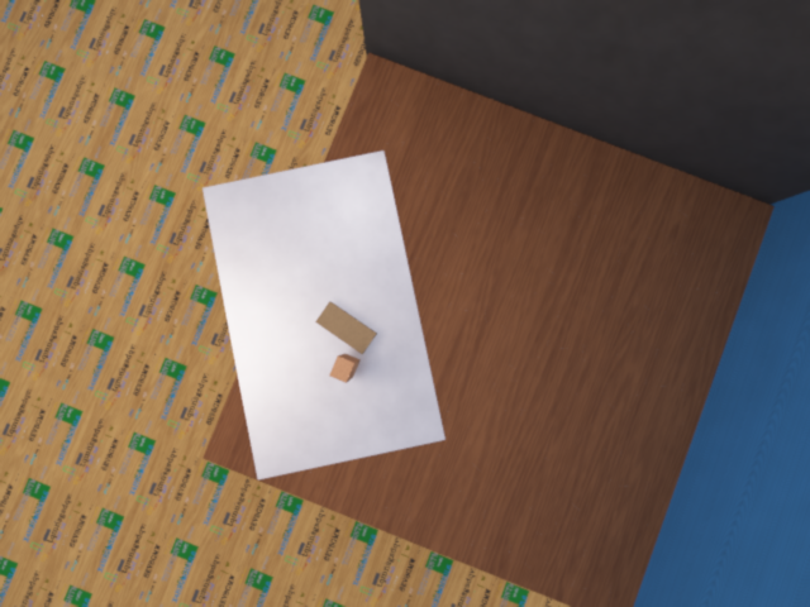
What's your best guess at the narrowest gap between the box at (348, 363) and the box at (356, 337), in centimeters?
1.1 cm
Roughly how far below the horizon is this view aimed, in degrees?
86 degrees
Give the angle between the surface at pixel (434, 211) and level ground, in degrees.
0 degrees
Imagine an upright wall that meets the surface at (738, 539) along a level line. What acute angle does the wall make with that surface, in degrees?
0 degrees
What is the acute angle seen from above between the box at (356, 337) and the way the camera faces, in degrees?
55 degrees
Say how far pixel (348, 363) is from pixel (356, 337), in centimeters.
9.7 cm
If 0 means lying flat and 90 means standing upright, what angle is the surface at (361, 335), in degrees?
0 degrees
